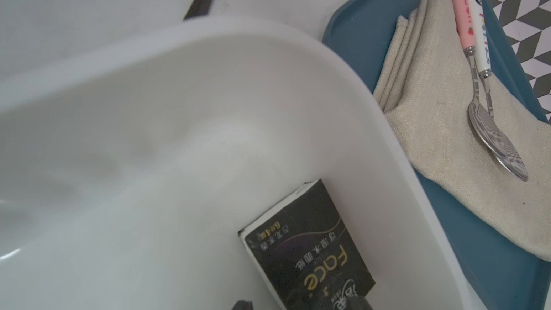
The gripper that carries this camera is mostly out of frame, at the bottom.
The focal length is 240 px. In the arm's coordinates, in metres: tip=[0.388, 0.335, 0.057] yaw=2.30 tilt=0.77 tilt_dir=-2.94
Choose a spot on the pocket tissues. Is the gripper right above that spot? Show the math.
Pocket tissues: at (307, 261)
Where the gripper would land: (272, 297)
Gap right in the image ≈ 0.017 m
Gap up in the image ≈ 0.013 m
Image right, in the arm's axes = (cos(yaw), sin(yaw)) = (cos(2.30), sin(2.30)) = (-0.666, 0.746)
Image up, in the arm's axes = (-sin(yaw), cos(yaw)) = (-0.746, -0.666)
Move = gap right * image right + gap up * image up = 0.017 * (-0.666, 0.746) + 0.013 * (-0.746, -0.666) = (-0.021, 0.004) m
Target = tip + move = (0.388, 0.335) + (-0.021, 0.004) = (0.367, 0.339) m
Length of the move = sqrt((-0.021)^2 + 0.004^2) = 0.021 m
Lined up (within 0.02 m)? 0.021 >= 0.02, so no
